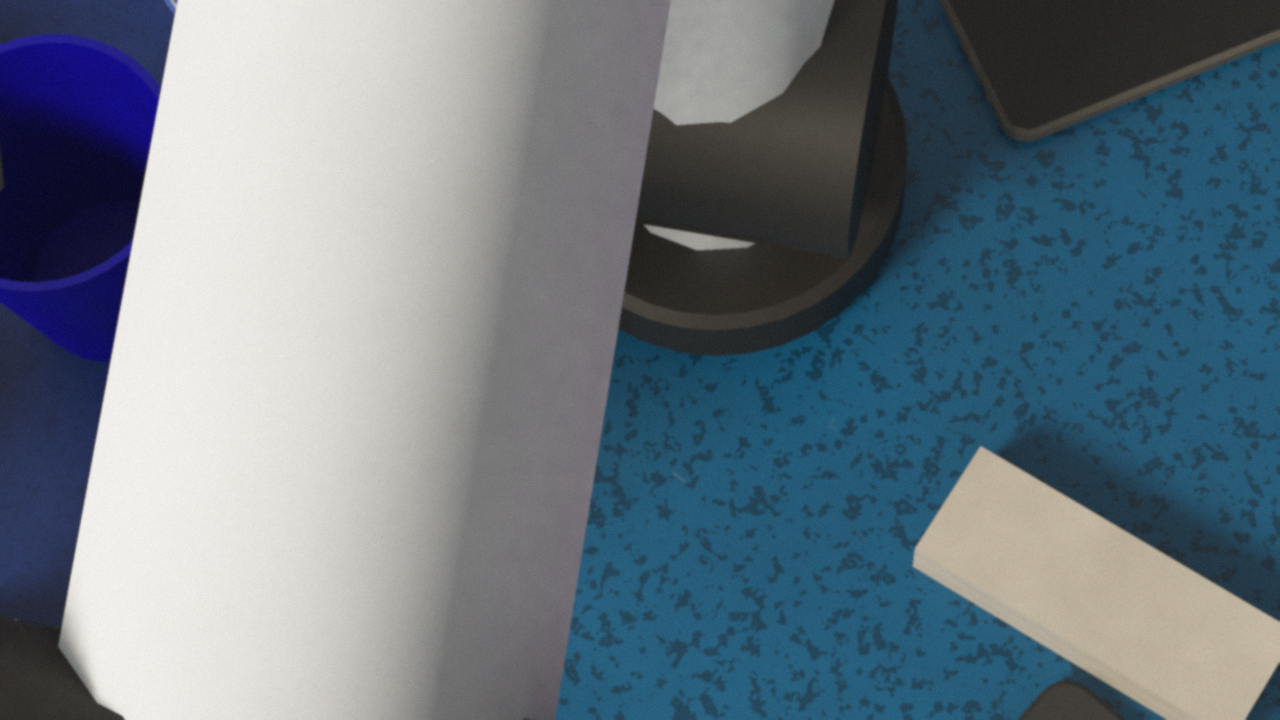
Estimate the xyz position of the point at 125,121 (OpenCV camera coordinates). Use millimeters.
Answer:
(-176, -81, 1027)

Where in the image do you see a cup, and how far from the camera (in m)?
[71,184], 1.067 m

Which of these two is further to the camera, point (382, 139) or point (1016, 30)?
point (1016, 30)

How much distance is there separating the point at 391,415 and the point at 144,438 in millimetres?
38

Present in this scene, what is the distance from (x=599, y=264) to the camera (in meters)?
0.458

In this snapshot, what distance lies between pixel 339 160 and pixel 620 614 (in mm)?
603

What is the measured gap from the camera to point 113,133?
3.408 ft

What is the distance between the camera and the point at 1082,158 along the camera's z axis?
1.074 metres

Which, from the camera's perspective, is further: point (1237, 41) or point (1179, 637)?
point (1237, 41)

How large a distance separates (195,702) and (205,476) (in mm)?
33

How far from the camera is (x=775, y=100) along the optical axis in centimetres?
94.1

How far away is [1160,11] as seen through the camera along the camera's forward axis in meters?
1.082

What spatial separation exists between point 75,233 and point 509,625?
0.668m

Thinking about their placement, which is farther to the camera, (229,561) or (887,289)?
(887,289)

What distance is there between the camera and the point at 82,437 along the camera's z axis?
1.059m

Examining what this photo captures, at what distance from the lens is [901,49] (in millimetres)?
1092

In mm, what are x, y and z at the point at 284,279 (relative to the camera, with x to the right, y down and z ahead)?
(-51, -12, 436)

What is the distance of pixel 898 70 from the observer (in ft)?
3.572
